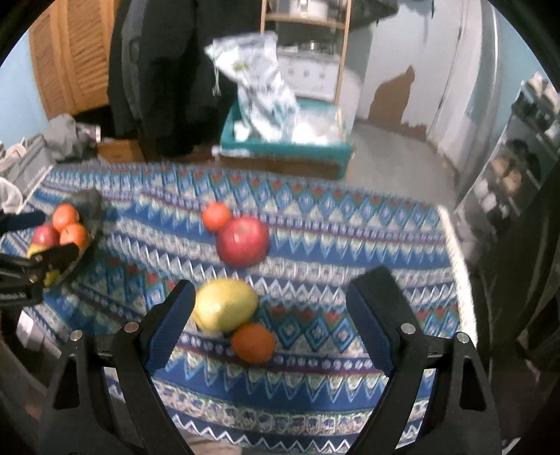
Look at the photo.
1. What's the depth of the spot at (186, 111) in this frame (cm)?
62.3 centimeters.
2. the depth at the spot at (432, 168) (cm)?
115.3 centimeters.
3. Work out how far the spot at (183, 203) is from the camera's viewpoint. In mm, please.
350 millimeters.
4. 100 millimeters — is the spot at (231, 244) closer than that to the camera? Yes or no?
No.
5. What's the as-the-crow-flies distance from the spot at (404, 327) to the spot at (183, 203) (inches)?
14.1 inches.
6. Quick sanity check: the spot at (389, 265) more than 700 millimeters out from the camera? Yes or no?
No.
